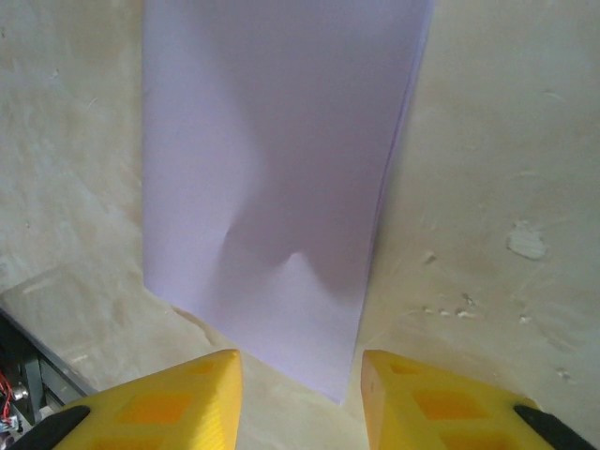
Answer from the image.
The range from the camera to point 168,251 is 14.6 centimeters.
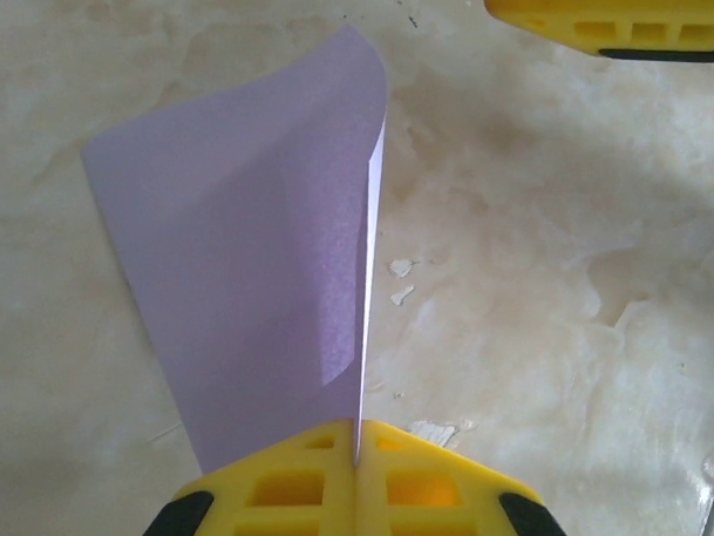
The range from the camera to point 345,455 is 7.5 centimeters.
